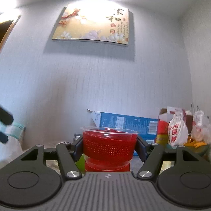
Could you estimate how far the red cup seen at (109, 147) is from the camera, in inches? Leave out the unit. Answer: 4.1
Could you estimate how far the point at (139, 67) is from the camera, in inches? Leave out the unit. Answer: 36.6
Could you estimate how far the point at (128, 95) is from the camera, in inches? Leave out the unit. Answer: 34.8
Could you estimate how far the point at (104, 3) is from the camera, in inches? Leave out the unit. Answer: 39.8
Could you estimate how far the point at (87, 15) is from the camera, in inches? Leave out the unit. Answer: 37.4
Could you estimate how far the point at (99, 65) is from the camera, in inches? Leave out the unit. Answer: 35.5
